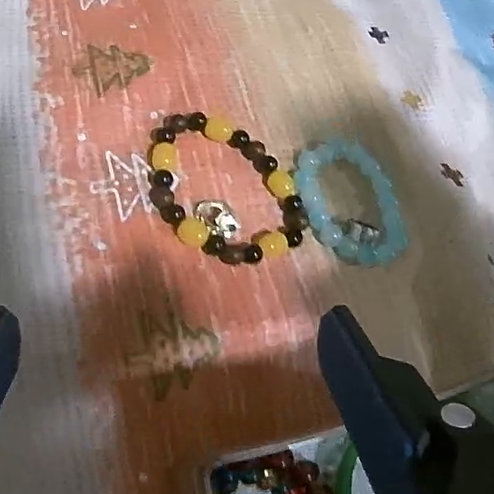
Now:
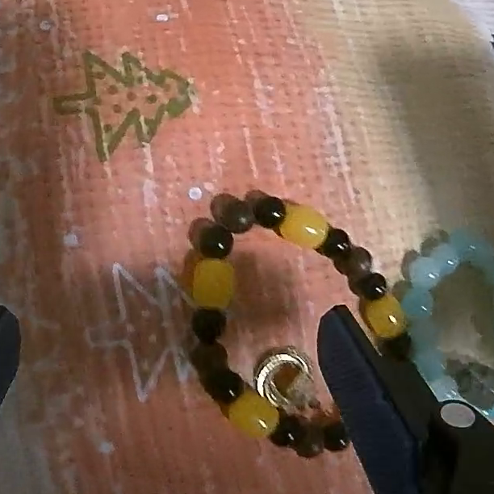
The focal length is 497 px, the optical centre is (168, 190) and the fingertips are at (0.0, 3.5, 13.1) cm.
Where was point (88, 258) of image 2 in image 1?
[92, 146]
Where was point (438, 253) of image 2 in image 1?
[319, 149]
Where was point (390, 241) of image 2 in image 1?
[281, 144]
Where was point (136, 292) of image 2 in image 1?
[120, 166]
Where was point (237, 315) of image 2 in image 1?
[180, 176]
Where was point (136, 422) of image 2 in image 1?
[119, 233]
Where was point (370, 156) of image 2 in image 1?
[264, 95]
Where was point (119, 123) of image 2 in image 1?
[109, 78]
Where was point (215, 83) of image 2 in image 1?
[164, 58]
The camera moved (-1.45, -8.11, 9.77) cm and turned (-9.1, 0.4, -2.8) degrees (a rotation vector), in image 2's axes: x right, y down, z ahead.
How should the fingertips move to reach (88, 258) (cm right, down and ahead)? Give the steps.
Same point in image 1: (92, 146)
Lens distortion: small
Without the rotation = (92, 146) rotated by (9.1, -0.4, 2.8) degrees = (91, 61)
Parallax in y = 61 - 258 = -197 px
Pixels from centre = 61 - 190 = -129 px
Depth = (focal length × move down - pixels from centre × move ahead) / parallax = (497 × (-8.11) - (-129) × 9.77) / (-197) = (-4030.67 - (-1260.33)) / (-197) = -2770.34 / (-197) = 14.1 cm
Right of the camera = (x - centre x) × depth / focal length = (88 - 168) × 14.1 / 497 = -2.3 cm
Down from the camera = (y - centre y) × depth / focal length = (258 - 190) × 14.1 / 497 = 1.9 cm
Offset = (right, down, depth) - fingertips = (-2.3, 1.9, 14.1) - (0.0, 3.5, 13.1) = (-2.3, -1.6, 1.0) cm
Would closing now pinch that exact spot? maybe
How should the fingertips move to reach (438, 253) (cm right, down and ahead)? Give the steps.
Same point in image 1: (319, 149)
Lens distortion: large, but it mostly cancels out here
Without the rotation = (319, 149) rotated by (9.1, -0.4, 2.8) degrees = (323, 76)
Parallax in y = 76 - 253 = -177 px
Pixels from centre = 76 - 190 = -114 px
Depth = (focal length × move down - pixels from centre × move ahead) / parallax = (497 × (-8.11) - (-114) × 9.77) / (-177) = (-4030.67 - (-1113.78)) / (-177) = -2916.89 / (-177) = 16.5 cm
Right of the camera ≈ 10.1 cm
Down from the camera ≈ 2.3 cm
Offset = (right, down, depth) - fingertips = (10.1, 2.3, 16.5) - (0.0, 3.5, 13.1) = (10.1, -1.2, 3.4) cm
Would closing now pinch that exact spot? no
